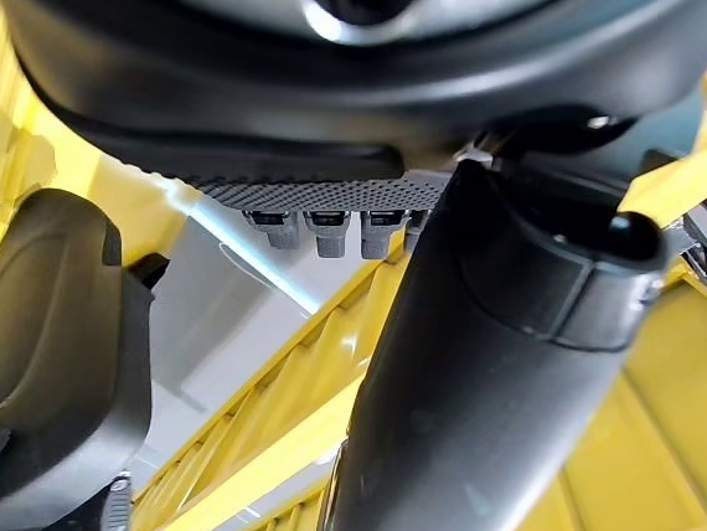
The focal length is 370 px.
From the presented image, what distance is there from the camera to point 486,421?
62 millimetres

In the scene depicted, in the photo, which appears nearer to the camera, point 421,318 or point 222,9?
point 222,9

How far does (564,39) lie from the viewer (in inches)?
1.62

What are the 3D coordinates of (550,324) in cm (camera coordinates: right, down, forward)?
(2.9, 0.9, 5.4)

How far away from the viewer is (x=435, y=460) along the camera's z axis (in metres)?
0.069

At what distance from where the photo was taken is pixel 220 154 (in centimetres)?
6.6

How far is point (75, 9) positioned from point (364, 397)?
0.261 feet

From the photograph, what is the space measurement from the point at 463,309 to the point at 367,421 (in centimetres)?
3.6

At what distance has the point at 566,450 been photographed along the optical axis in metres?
0.066

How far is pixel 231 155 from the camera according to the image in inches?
2.62

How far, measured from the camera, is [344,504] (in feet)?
0.292

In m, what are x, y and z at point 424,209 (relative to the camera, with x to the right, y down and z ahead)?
(0.021, -0.016, 0.111)

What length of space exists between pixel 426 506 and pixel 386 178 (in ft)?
0.218

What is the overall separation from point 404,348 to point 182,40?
0.057m

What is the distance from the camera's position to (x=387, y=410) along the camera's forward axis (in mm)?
73

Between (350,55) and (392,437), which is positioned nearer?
(350,55)

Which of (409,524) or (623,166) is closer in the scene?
(623,166)

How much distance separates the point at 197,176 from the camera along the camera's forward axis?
75 mm

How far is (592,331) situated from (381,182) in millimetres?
52

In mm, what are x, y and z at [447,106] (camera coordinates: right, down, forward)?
(12, -21, 51)

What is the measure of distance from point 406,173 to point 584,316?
0.145ft
